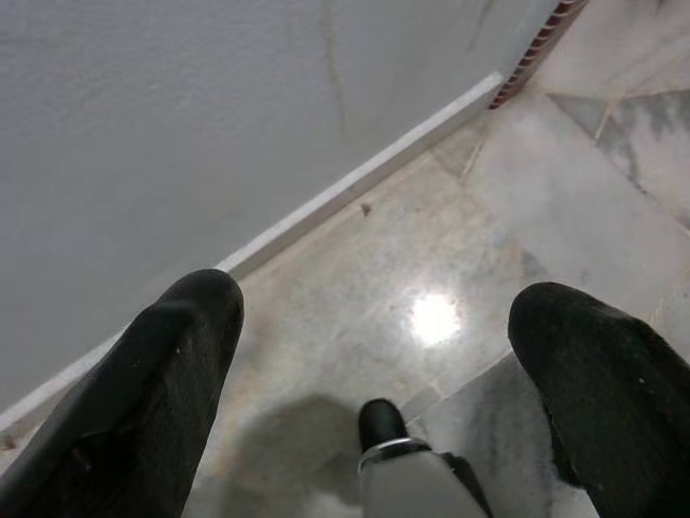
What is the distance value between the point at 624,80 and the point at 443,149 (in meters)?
0.34

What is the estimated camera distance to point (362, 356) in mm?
662

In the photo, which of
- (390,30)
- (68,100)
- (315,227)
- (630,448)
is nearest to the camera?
(630,448)

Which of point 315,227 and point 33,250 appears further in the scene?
point 315,227

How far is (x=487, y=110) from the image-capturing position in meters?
0.72

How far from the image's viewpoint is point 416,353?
66.4 cm

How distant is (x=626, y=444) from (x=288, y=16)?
0.880 ft

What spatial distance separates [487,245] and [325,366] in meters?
0.31

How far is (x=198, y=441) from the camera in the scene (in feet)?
0.26

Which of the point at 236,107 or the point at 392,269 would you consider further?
the point at 392,269

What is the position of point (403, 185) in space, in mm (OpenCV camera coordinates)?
(87, -118, 703)

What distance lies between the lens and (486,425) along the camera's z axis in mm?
646

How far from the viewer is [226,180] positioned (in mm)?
390

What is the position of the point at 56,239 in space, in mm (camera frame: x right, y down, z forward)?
(-202, -14, 302)

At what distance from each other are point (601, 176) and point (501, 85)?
22.9 centimetres

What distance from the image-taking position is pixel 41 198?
0.838ft

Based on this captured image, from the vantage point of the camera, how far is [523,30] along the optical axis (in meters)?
0.54

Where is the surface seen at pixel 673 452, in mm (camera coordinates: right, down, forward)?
(44, 26, 59)

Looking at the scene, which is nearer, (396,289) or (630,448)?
(630,448)

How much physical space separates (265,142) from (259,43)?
11.7 centimetres

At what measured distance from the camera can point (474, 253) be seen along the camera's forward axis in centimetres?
69.0

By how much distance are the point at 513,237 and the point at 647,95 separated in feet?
1.14

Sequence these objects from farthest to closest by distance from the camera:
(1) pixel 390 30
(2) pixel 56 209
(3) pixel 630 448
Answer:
(1) pixel 390 30 > (2) pixel 56 209 > (3) pixel 630 448
